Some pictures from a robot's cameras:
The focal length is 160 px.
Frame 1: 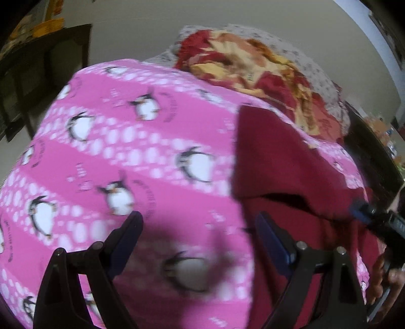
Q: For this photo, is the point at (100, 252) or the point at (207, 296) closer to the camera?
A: the point at (100, 252)
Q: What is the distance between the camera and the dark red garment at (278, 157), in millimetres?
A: 194 mm
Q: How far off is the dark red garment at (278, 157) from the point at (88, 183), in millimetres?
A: 249 mm
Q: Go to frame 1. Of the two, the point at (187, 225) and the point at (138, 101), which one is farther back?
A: the point at (138, 101)
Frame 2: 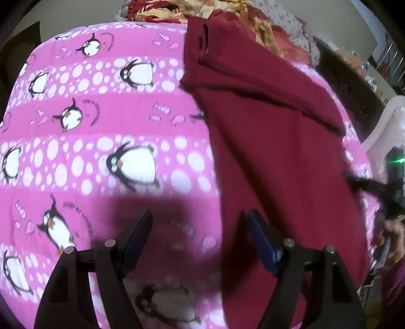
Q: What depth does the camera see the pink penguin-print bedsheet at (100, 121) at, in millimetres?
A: 146 mm
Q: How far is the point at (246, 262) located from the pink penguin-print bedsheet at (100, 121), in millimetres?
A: 209 mm
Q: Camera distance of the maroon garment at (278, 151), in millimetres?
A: 155 mm
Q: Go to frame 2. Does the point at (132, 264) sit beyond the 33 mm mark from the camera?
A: yes
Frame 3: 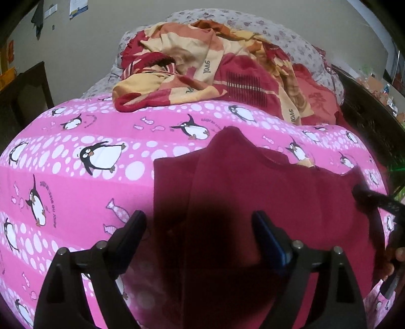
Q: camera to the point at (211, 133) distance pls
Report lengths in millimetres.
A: 203 mm
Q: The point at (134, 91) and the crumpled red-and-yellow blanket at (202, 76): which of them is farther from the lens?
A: the crumpled red-and-yellow blanket at (202, 76)
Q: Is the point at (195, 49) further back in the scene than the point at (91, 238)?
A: yes
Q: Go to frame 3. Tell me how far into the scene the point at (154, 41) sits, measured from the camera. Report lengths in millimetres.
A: 325 mm
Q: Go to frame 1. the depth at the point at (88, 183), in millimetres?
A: 153 mm
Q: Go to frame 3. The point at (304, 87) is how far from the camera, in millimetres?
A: 518 mm
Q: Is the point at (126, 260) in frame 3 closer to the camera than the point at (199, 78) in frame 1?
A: yes
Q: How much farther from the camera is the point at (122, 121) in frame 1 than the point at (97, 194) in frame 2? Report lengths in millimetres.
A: 78 mm
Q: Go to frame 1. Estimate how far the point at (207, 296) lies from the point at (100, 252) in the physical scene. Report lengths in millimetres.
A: 127 mm
